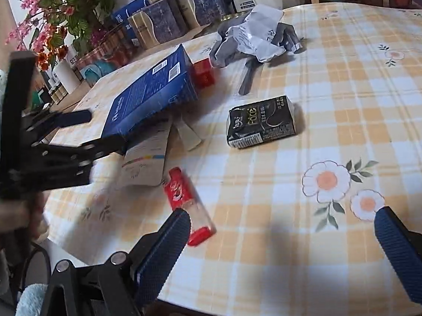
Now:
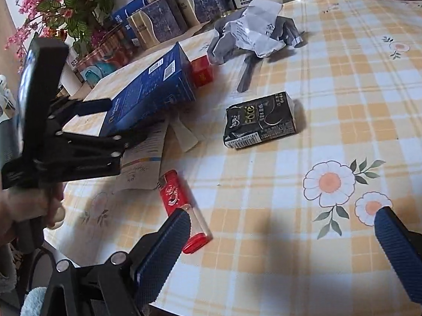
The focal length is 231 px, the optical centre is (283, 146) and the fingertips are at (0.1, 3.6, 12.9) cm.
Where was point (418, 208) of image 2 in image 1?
[409, 206]
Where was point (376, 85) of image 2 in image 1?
[372, 91]
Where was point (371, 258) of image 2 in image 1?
[365, 250]
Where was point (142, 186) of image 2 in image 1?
[146, 183]
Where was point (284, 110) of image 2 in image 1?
[284, 113]
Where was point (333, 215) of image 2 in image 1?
[330, 210]
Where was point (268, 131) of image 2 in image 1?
[269, 133]
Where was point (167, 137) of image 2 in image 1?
[170, 136]
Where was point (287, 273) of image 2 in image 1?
[287, 264]
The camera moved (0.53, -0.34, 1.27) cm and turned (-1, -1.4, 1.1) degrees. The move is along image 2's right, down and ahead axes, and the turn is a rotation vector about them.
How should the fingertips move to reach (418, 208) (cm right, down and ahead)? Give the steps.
In image 1: (409, 206)
Lens distortion: too large to triangulate
Estimated depth ≈ 13.5 cm
Right of the camera ≈ 9.3 cm
Down from the camera ≈ 4.3 cm
From the fingertips = (right, down, depth) - fingertips = (9.3, 4.3, 13.5) - (0.1, 3.6, 12.9) = (9.2, 0.7, 0.6) cm
If I closed now, would that point be between the fingertips? no
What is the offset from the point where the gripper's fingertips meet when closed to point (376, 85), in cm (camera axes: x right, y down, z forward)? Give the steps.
In image 1: (372, 91)
Lens distortion: too large to triangulate
Estimated depth ≈ 22.7 cm
Right of the camera ≈ 10.1 cm
Down from the camera ≈ -6.6 cm
From the fingertips = (right, down, depth) - fingertips = (10.1, -6.6, 22.7) - (0.1, 3.6, 12.9) = (10.0, -10.2, 9.8) cm
If I closed now, would that point be between the fingertips? no
